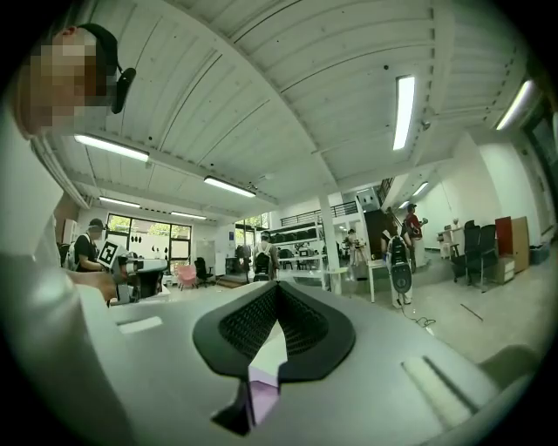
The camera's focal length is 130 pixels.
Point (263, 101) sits 1.25 metres from the camera.
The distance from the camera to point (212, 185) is 3.01 metres.
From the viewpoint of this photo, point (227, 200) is 3.97 metres away.
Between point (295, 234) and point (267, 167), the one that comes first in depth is point (267, 167).
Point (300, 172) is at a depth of 2.88 metres.
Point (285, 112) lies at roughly 1.27 metres from the camera.
